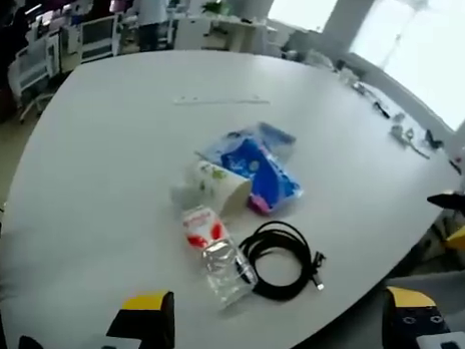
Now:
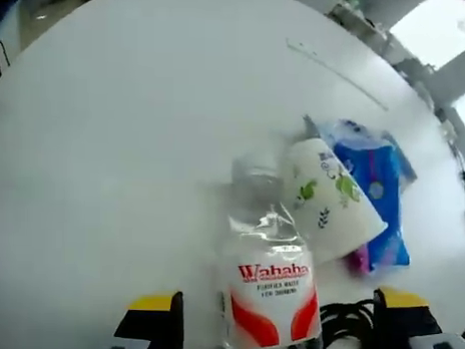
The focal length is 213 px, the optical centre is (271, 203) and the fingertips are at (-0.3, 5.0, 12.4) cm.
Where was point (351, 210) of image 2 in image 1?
[223, 183]
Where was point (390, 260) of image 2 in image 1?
[281, 196]
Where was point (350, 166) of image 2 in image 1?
[232, 162]
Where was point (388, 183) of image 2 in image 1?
[259, 157]
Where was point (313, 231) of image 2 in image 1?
[210, 201]
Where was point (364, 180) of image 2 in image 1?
[245, 163]
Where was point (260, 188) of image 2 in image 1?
[181, 195]
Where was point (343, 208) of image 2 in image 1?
[219, 184]
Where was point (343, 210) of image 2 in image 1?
[219, 185]
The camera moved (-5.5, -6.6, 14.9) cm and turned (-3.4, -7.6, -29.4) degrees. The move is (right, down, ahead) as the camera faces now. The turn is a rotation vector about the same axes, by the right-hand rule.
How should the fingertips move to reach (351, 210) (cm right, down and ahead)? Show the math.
In image 1: (223, 183)
Lens distortion: small
Corrected for the turn = (223, 183) rotated by (3.4, 7.6, 29.4) degrees = (269, 157)
Disparity in x = 269 - 351 = -82 px
Pixels from centre = 269 - 271 = -2 px
Depth = (focal length × move right - pixels from centre × move ahead) / disparity = (213 × (-5.5) - (-2) × 14.9) / (-82) = (-1171.5 - (-29.8)) / (-82) = -1141.7 / (-82) = 13.9 cm
Right of the camera ≈ 5.5 cm
Down from the camera ≈ 0.5 cm
Offset = (right, down, depth) - fingertips = (5.5, 0.5, 13.9) - (-0.3, 5.0, 12.4) = (5.8, -4.5, 1.5) cm
Between the fingers? no
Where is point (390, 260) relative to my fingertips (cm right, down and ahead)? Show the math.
In image 1: (281, 196)
Lens distortion: too large to triangulate
Depth by eye ≈ 19.4 cm
Right of the camera ≈ 12.5 cm
Down from the camera ≈ 6.0 cm
Offset = (right, down, depth) - fingertips = (12.5, 6.0, 19.4) - (-0.3, 5.0, 12.4) = (12.8, 1.0, 7.0) cm
Between the fingers? no
